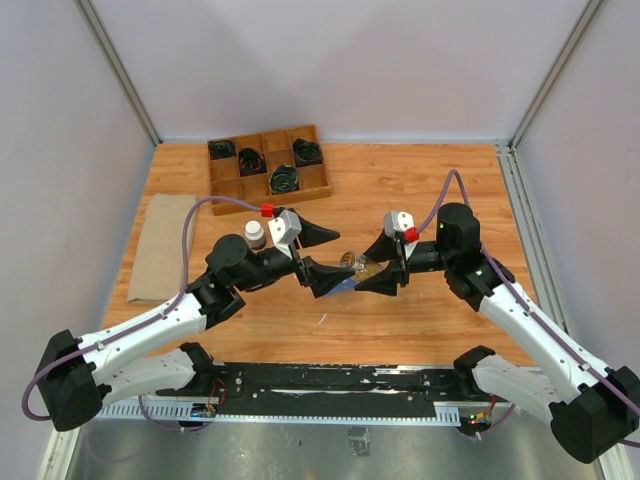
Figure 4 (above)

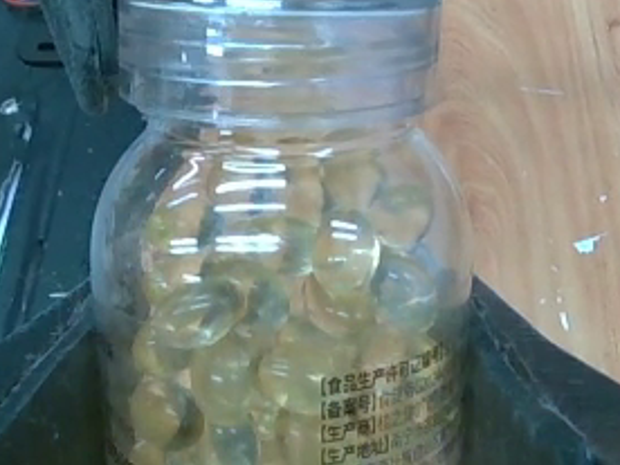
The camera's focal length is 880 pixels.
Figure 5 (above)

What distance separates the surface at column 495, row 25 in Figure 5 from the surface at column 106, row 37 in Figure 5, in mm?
About 415 millimetres.
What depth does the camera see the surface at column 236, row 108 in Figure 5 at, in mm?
About 97 millimetres.
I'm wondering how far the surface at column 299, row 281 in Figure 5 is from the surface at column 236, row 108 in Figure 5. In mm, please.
About 21 millimetres.
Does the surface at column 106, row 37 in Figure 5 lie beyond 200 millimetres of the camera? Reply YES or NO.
NO.
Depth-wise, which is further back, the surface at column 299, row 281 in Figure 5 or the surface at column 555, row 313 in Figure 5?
The surface at column 555, row 313 in Figure 5.
